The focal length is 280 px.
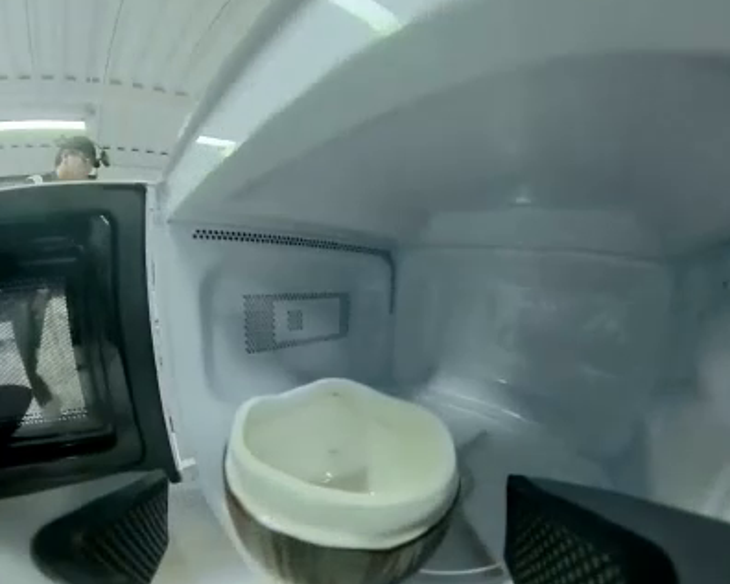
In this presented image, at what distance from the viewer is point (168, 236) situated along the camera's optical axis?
0.521 feet

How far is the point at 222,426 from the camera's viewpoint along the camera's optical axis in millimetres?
191

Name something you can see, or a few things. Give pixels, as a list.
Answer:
- cup (340, 483)

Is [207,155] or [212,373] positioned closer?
[207,155]

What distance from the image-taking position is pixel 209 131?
0.302 feet

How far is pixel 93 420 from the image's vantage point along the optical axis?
0.134 metres

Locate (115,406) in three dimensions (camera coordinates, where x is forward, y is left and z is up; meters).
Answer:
(0.145, 0.183, -0.077)

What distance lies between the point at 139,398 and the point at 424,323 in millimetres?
300

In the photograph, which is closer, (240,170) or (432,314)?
(240,170)

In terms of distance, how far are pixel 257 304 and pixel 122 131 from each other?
15.327ft

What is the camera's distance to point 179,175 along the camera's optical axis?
0.415 ft

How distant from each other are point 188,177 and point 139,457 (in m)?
0.209

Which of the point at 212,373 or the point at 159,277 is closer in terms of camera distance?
the point at 159,277

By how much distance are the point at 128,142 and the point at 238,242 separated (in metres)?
5.034

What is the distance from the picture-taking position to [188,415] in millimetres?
174

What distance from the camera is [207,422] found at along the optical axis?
0.182m

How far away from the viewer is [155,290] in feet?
0.533

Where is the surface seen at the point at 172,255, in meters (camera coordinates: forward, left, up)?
(0.162, 0.126, 0.029)
